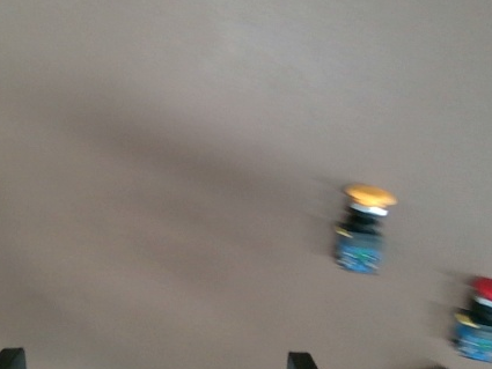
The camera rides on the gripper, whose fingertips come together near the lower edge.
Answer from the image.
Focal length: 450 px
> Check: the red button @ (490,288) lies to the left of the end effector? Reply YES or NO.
NO
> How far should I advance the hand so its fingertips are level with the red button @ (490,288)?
26.0 cm
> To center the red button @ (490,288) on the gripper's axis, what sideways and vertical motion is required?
right 30.5 cm, down 5.7 cm
